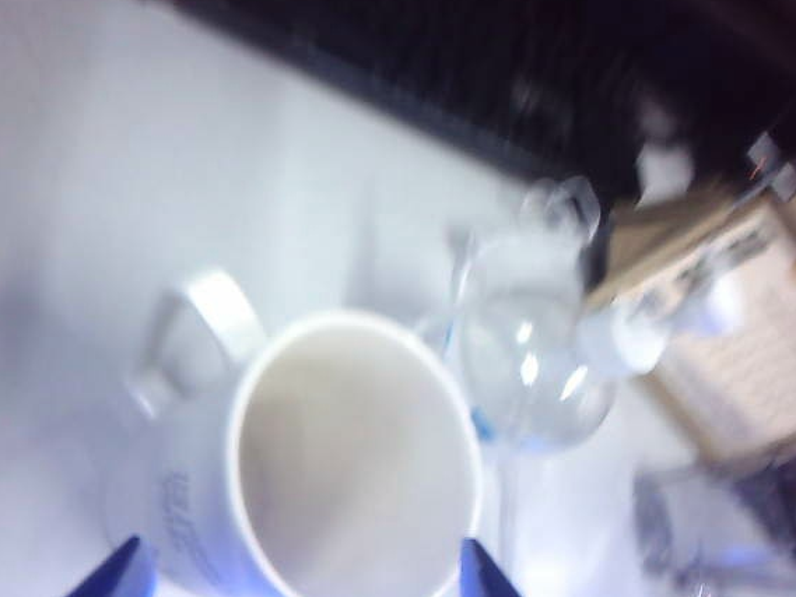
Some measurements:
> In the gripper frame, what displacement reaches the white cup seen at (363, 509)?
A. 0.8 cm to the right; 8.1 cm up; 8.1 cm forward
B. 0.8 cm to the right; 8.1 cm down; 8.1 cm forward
B
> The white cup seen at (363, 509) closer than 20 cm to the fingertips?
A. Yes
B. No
A
